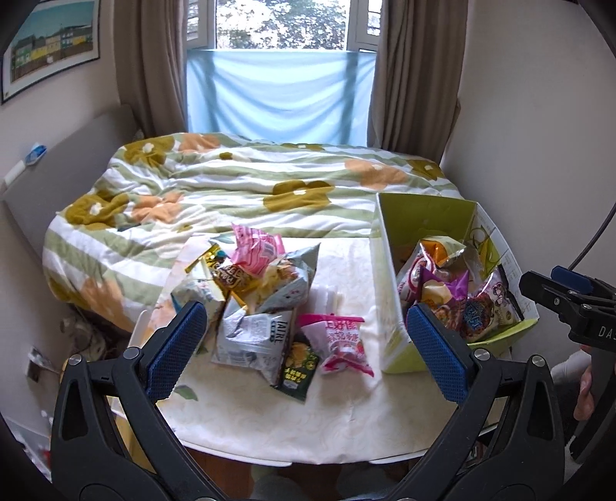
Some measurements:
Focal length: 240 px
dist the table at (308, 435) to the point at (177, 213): 955 millimetres
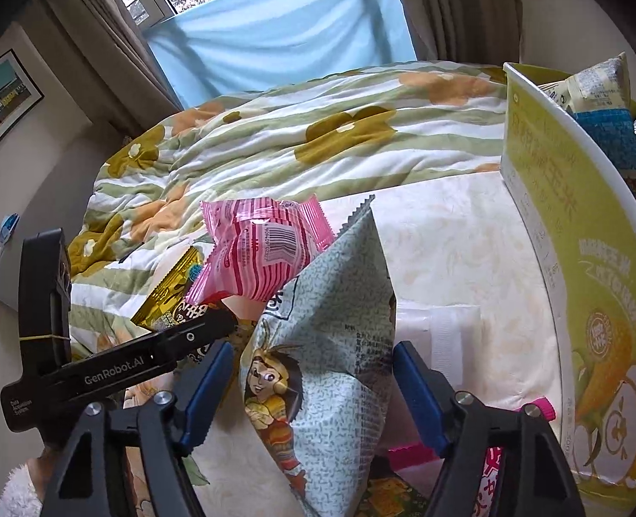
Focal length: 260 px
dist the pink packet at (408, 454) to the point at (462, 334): 70 millimetres
